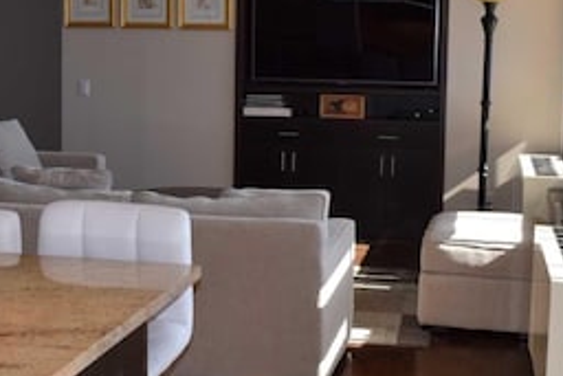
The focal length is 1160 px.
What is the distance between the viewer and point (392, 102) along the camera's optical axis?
8289 mm

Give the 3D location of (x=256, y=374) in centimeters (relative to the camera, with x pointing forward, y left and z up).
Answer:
(478, 11, -76)

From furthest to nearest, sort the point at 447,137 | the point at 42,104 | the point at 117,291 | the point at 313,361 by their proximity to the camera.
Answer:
the point at 42,104 → the point at 447,137 → the point at 313,361 → the point at 117,291

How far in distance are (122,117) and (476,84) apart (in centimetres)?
262

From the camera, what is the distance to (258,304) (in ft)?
15.5

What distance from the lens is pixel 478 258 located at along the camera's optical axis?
18.5 ft

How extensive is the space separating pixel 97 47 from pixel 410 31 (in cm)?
235

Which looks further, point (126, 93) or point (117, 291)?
point (126, 93)

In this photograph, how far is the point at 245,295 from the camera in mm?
4716

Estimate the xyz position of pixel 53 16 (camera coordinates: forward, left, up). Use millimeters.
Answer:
(9938, 1980, 1492)

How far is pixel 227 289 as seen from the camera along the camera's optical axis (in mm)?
4713

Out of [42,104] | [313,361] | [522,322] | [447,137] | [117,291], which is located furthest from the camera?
[42,104]

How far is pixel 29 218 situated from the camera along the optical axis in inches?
185

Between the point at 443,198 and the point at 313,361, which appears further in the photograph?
the point at 443,198

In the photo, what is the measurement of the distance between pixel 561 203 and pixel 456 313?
0.97 meters

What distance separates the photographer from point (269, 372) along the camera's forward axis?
476 centimetres

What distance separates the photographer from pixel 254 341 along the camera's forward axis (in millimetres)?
4744

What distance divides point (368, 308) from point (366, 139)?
2265 mm

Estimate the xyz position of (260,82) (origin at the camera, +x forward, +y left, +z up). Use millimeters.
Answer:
(8460, 154, 771)

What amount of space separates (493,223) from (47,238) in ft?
11.6

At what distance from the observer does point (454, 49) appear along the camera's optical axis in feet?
26.9

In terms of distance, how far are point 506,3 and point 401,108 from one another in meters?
1.02

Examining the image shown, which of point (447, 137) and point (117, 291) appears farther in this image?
point (447, 137)
